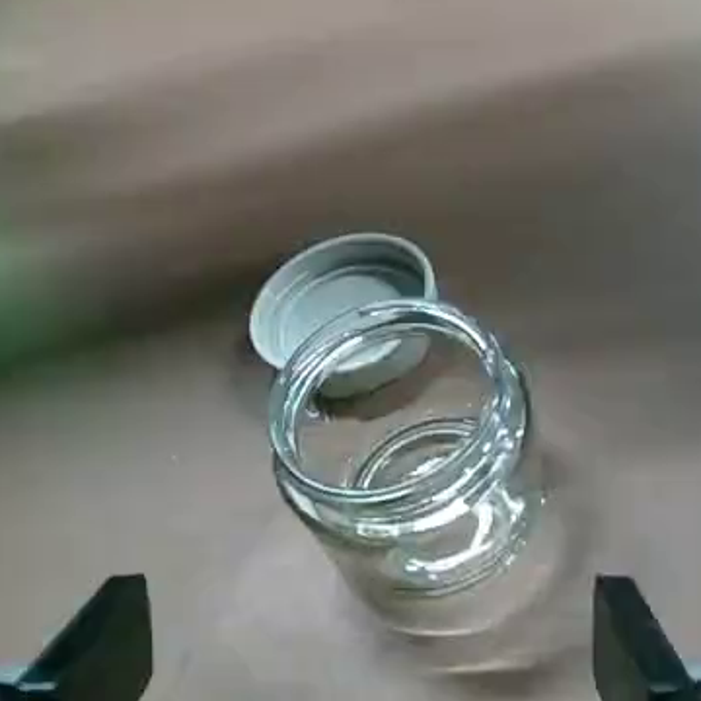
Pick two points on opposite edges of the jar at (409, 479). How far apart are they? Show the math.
Actual size ≈ 11.5 cm
Endpoints: (380, 302), (435, 633)
Size in pixels = √((435 − 380)² + (633 − 302)²) = 336 px
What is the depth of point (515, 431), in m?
0.23
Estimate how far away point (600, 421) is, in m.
0.28
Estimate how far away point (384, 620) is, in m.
0.25
